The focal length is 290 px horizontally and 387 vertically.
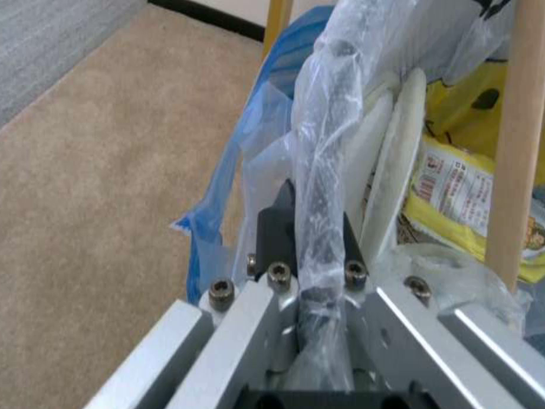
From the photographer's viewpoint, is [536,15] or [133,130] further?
[133,130]

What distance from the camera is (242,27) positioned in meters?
1.140

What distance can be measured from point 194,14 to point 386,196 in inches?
47.20

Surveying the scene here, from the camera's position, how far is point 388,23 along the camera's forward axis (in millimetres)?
120

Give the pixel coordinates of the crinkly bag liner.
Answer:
[318,185]

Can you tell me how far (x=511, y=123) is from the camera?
0.401 feet

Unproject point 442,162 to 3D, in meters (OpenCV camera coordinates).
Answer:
(0.110, -0.021, 0.188)

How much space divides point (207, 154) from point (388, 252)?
61.3 cm

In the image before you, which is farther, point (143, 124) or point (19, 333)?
point (143, 124)

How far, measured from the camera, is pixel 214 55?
101.1 cm

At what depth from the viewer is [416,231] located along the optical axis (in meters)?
0.191

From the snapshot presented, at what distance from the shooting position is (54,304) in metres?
0.451

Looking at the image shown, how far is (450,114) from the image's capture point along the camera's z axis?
18.3 cm

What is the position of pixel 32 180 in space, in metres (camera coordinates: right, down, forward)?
(-0.477, -0.035, 0.572)

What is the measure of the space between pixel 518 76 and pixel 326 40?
7.9 centimetres

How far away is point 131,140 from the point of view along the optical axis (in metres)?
0.691

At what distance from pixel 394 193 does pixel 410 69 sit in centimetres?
5.2

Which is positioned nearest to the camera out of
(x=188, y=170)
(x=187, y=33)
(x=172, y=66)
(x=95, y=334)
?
(x=95, y=334)
